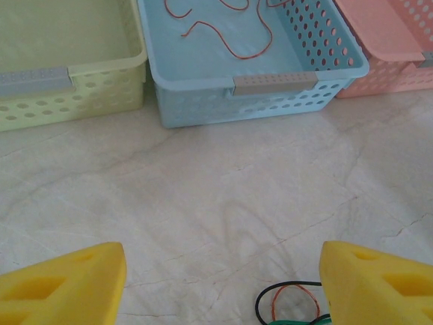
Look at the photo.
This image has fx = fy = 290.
the blue basket at <284, 104> sideways correction ... right: 68 millimetres
forward end effector travel left to the blue basket at <284, 104> ... 232 millimetres
